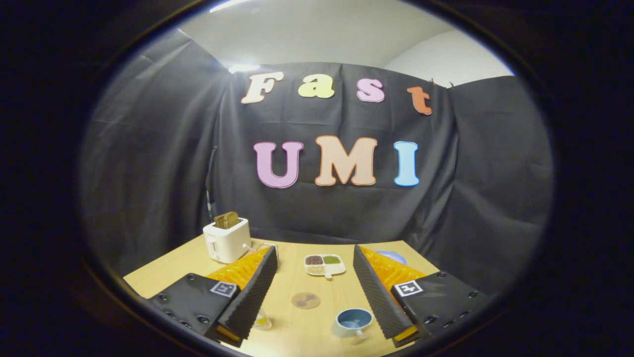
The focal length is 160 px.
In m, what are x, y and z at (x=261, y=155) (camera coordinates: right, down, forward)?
(-0.333, -0.190, 0.858)

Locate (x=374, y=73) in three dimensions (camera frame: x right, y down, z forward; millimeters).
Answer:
(362, -858, 794)

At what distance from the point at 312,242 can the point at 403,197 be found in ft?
1.967

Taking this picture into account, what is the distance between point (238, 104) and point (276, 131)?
36.8cm

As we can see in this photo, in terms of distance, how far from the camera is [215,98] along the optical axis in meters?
0.753

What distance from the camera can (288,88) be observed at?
816mm

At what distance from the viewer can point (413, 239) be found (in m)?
0.818

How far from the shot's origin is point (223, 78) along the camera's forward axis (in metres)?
0.731

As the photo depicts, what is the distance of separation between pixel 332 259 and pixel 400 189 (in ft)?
1.876

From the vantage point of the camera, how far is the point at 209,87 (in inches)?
26.25

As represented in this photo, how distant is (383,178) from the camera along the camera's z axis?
2.773 ft

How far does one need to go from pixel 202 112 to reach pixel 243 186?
2.029 feet

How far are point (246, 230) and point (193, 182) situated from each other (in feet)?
1.705

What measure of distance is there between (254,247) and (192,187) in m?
0.557

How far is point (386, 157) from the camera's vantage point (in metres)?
0.838

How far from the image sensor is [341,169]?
0.849 metres

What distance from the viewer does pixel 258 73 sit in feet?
2.647

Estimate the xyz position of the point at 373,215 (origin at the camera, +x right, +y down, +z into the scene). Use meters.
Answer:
(0.293, 0.198, 0.855)
